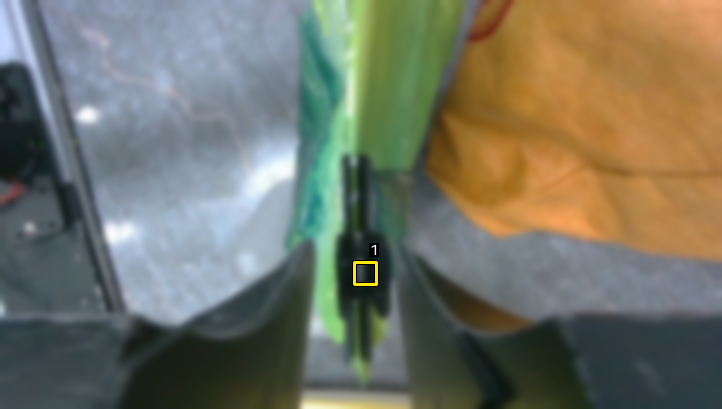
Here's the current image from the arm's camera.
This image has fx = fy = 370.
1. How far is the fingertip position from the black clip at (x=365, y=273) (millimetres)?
The black clip at (x=365, y=273) is 16 millimetres away.
